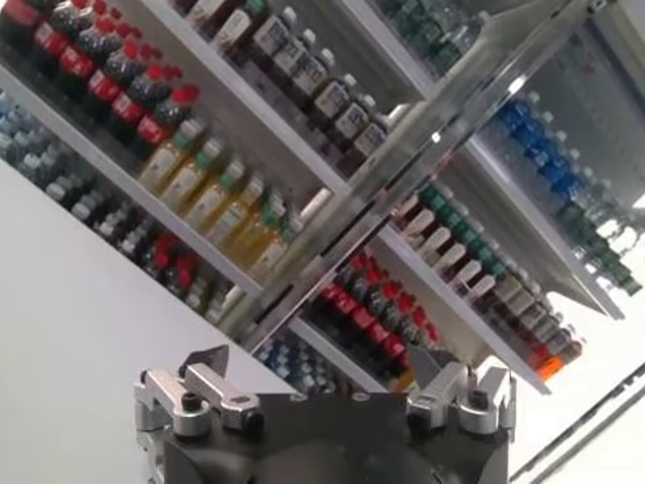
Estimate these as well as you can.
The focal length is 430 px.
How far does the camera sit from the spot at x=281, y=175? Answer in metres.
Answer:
1.44 metres
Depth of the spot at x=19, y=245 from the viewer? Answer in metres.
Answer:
0.41 metres
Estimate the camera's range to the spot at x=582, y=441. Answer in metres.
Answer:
2.26 metres
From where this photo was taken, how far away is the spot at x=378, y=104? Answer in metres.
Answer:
1.31 metres
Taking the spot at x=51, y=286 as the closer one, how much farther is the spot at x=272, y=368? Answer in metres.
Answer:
0.84 metres
